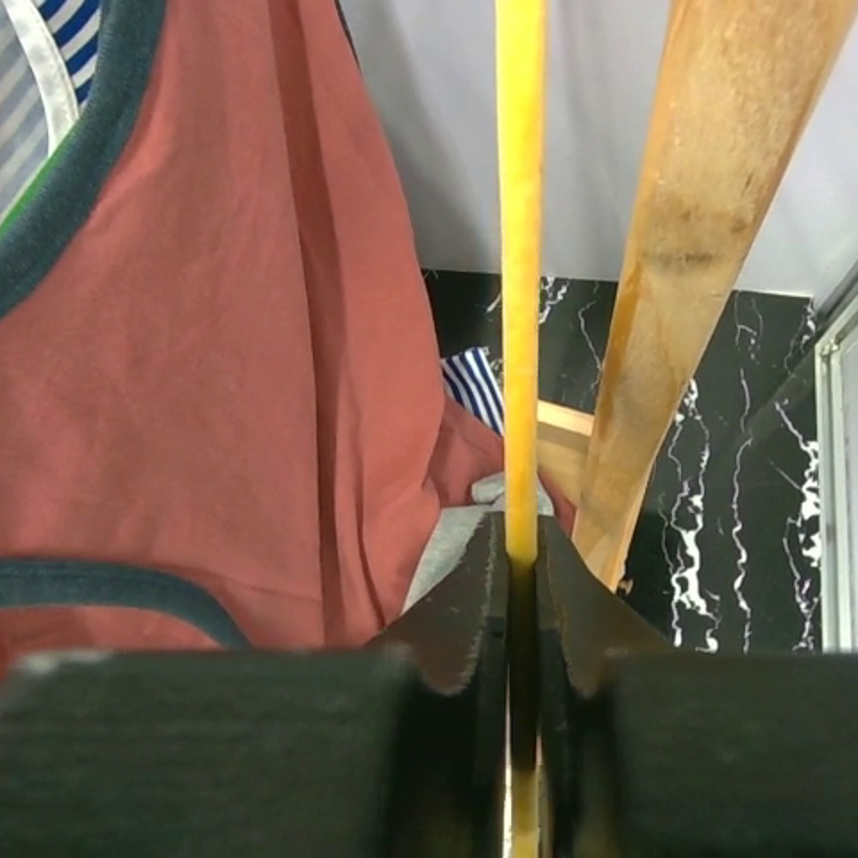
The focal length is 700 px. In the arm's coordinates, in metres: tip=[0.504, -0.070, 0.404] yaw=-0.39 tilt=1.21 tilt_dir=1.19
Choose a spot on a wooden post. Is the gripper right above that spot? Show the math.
Wooden post: pixel (744, 70)
Spot straight below the gripper: (522, 527)
Gap right in the image ≈ 0.024 m
Gap up in the image ≈ 0.024 m
Image right, in the arm's axes = (cos(yaw), sin(yaw)) = (cos(-0.39), sin(-0.39)) = (0.925, -0.380)
Image up, in the arm's axes = (-sin(yaw), cos(yaw)) = (0.380, 0.925)
Move = gap right × image right + gap up × image up = 0.024 × (0.925, -0.380) + 0.024 × (0.380, 0.925) = (0.031, 0.013) m
New position = tip + move = (0.504, -0.070) + (0.031, 0.013) = (0.535, -0.057) m
Distance to move = √(0.031² + 0.013²) = 0.034 m
Lined up (within 0.02 m)? 0.034 ≥ 0.02, so no
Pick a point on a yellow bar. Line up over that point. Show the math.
Yellow bar: pixel (526, 329)
Spot straight below the gripper: (522, 527)
Gap right in the image ≈ 0.002 m
Gap up in the image ≈ 0.015 m
Image right, in the arm's axes = (cos(yaw), sin(yaw)) = (cos(-0.39), sin(-0.39)) = (0.925, -0.380)
Image up, in the arm's axes = (-sin(yaw), cos(yaw)) = (0.380, 0.925)
Move = gap right × image right + gap up × image up = 0.002 × (0.925, -0.380) + 0.015 × (0.380, 0.925) = (0.008, 0.013) m
New position = tip + move = (0.504, -0.070) + (0.008, 0.013) = (0.512, -0.057) m
Distance to move = √(0.008² + 0.013²) = 0.015 m
Already lined up (within 0.02 m)? 0.015 < 0.02, so yes
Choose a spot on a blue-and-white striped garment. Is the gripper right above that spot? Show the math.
Blue-and-white striped garment: pixel (471, 379)
Spot straight below the gripper: (522, 527)
Gap right in the image ≈ -0.046 m
Gap up in the image ≈ 0.175 m
Image right, in the arm's axes = (cos(yaw), sin(yaw)) = (cos(-0.39), sin(-0.39)) = (0.925, -0.380)
Image up, in the arm's axes = (-sin(yaw), cos(yaw)) = (0.380, 0.925)
Move = gap right × image right + gap up × image up = -0.046 × (0.925, -0.380) + 0.175 × (0.380, 0.925) = (0.024, 0.179) m
New position = tip + move = (0.504, -0.070) + (0.024, 0.179) = (0.528, 0.109) m
Distance to move = √(0.024² + 0.179²) = 0.181 m
Lined up (within 0.02 m)? 0.181 ≥ 0.02, so no
